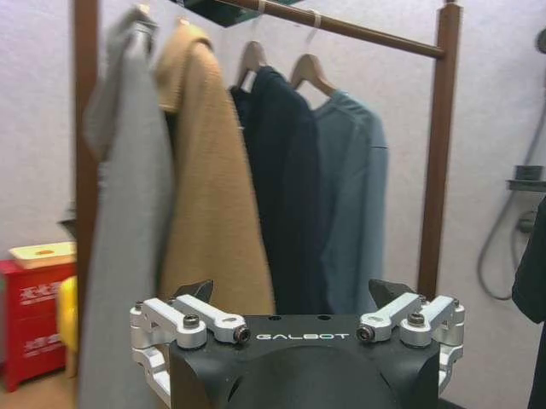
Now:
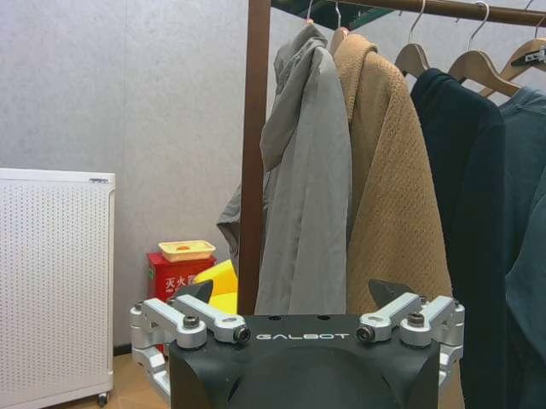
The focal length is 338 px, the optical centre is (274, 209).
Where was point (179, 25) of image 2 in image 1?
out of view
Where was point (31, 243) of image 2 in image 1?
out of view
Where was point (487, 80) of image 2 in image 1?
[315, 81]
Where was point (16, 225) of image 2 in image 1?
out of view
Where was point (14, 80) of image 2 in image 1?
out of view
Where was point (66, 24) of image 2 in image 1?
out of view
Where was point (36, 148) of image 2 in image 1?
out of view
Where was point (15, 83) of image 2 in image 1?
out of view
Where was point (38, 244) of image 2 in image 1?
out of view
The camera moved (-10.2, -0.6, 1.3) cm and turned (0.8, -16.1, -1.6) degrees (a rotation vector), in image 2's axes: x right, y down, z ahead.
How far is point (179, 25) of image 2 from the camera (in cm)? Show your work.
Same point in image 1: out of view, so can't triangulate
Depth by eye ~ 138.9 cm
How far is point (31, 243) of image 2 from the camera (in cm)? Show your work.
Same point in image 1: out of view, so can't triangulate
Depth by eye ~ 97.3 cm
